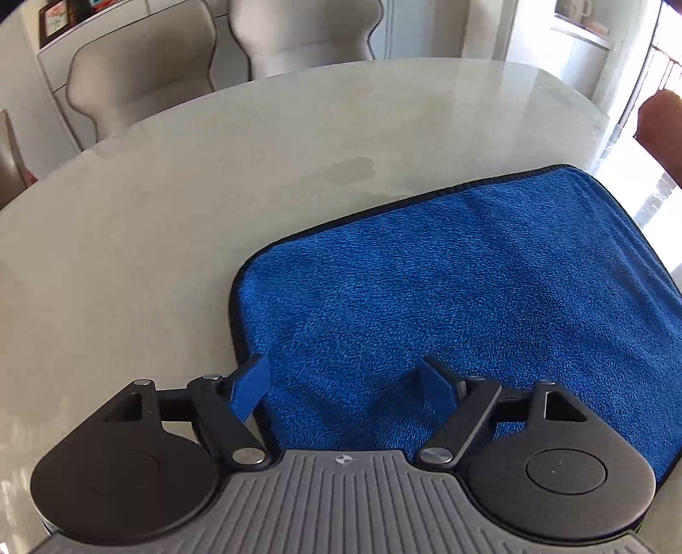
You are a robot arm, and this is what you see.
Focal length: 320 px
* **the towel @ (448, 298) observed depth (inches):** 7.2
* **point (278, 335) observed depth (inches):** 6.9
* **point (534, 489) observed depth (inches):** 1.7
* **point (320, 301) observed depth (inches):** 7.3
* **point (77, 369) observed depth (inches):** 6.3
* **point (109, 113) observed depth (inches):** 24.0
